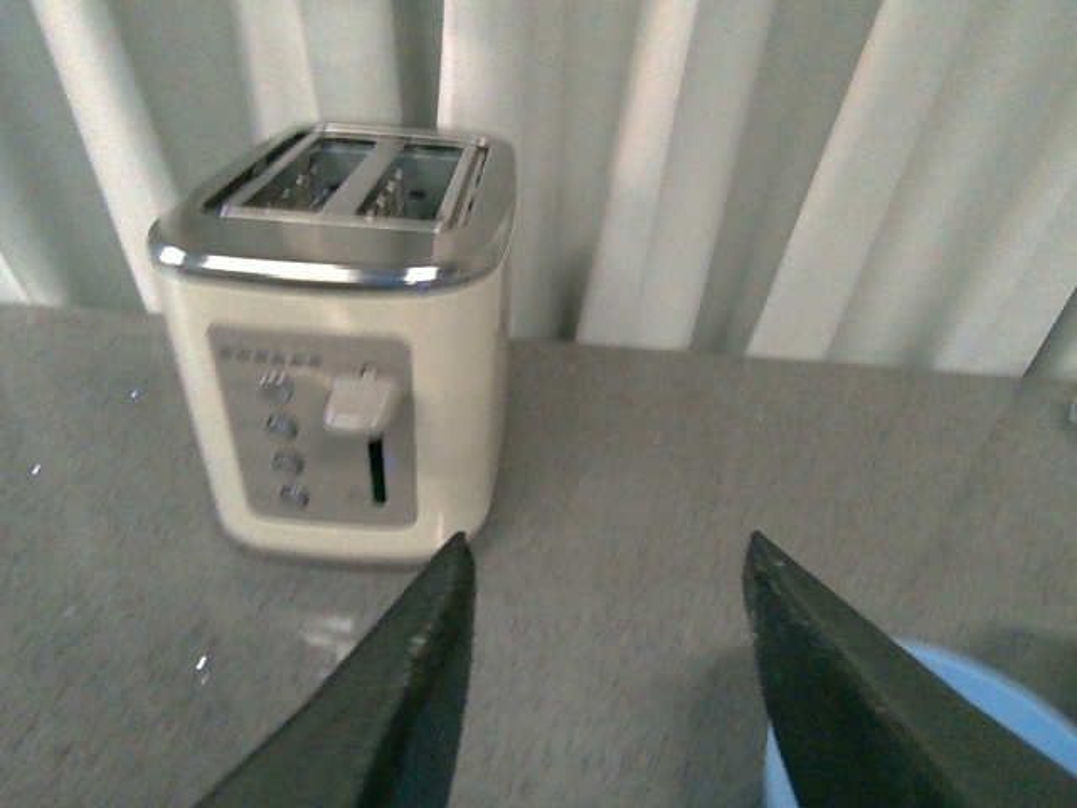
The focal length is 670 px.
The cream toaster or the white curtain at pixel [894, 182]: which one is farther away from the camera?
white curtain
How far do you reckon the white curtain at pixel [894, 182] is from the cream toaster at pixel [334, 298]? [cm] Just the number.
45.9
